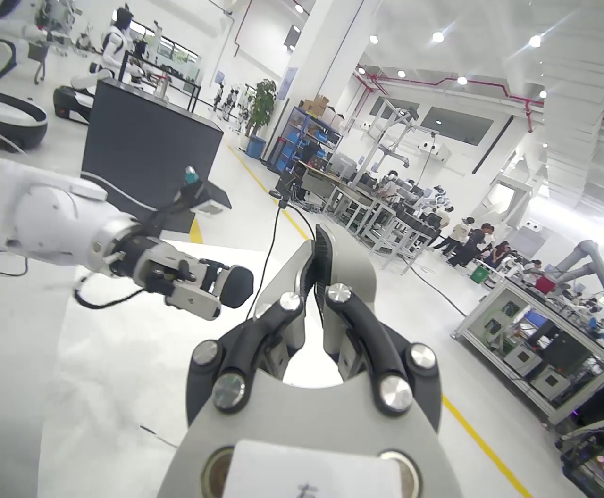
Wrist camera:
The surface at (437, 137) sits 19.5 ft from the camera.
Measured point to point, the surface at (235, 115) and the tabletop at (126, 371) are 22.7 ft apart.
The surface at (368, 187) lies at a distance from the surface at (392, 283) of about 7.5 ft.
